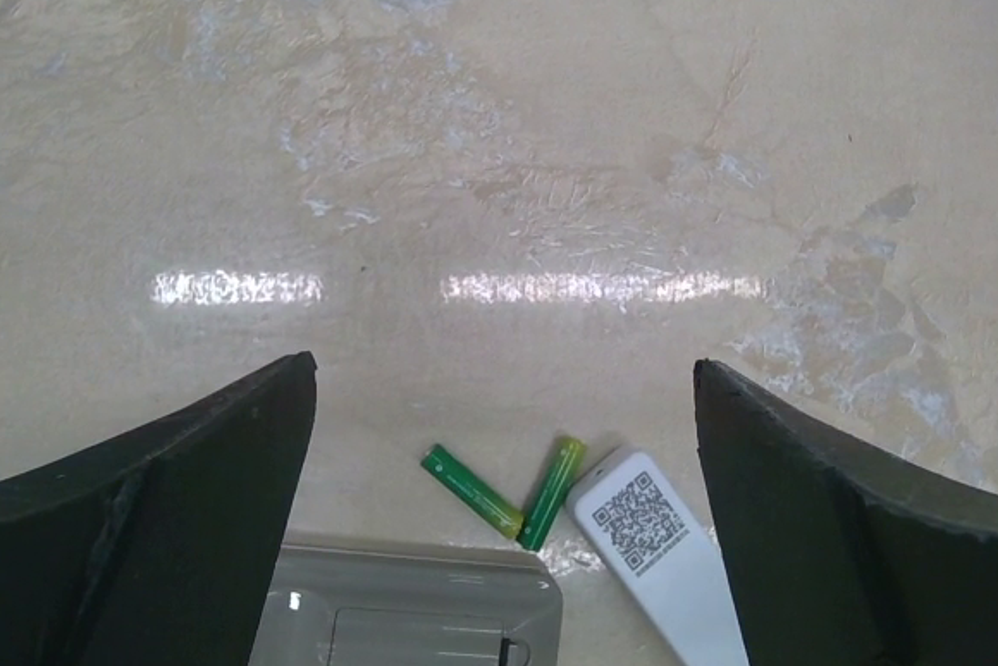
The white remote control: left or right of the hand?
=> It's right for the white remote control.
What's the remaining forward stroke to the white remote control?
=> It's 1.5 cm.
